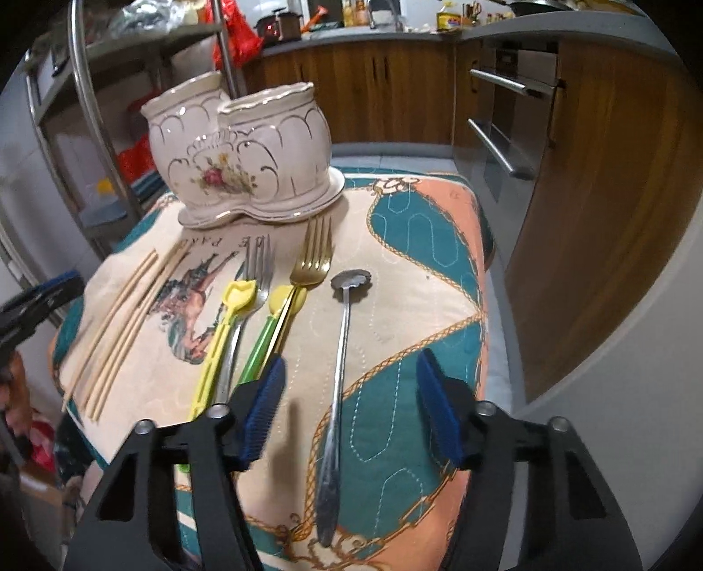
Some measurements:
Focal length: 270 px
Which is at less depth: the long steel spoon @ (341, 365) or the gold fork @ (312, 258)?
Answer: The closer one is the long steel spoon.
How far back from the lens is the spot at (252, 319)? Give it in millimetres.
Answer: Close to 174 mm.
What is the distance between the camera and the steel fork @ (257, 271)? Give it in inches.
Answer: The depth is 8.0 in.
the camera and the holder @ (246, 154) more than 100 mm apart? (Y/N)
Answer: Y.
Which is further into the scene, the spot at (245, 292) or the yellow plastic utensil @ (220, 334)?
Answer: The spot at (245, 292), it's more distant.
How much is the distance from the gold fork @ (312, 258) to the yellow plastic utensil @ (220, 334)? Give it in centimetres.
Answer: About 8.9 cm.
